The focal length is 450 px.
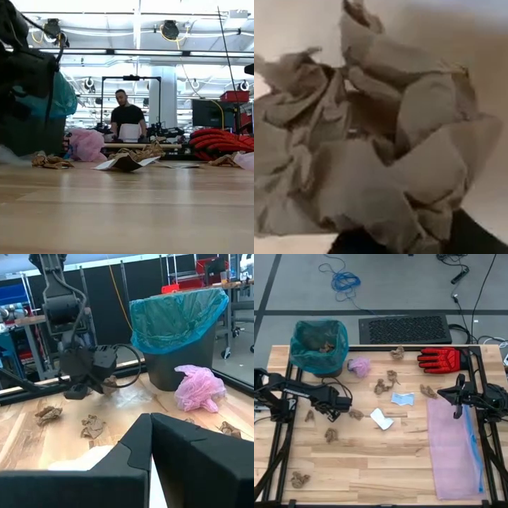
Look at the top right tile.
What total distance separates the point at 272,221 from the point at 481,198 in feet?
0.18

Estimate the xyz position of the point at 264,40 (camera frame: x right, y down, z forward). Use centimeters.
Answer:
(-3.3, -2.5, 12.7)

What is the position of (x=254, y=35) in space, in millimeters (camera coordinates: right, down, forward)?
(-36, -26, 128)

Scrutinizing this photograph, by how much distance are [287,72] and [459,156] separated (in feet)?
0.13

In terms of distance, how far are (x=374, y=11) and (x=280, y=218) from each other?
0.184ft

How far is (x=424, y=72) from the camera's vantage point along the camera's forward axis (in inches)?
3.46

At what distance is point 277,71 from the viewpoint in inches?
3.80

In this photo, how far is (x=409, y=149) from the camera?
0.09m

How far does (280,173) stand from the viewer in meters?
0.09

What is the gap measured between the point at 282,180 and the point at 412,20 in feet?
0.17

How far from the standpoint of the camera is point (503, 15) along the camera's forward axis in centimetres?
10.1

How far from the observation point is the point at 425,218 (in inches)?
3.23

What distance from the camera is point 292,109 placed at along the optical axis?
0.09 meters

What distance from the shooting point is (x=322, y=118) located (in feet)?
0.29

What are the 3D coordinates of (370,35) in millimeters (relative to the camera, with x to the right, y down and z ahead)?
(-2, -18, 90)

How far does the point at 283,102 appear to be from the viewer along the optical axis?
0.300 ft

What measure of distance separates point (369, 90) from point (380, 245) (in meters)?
0.03
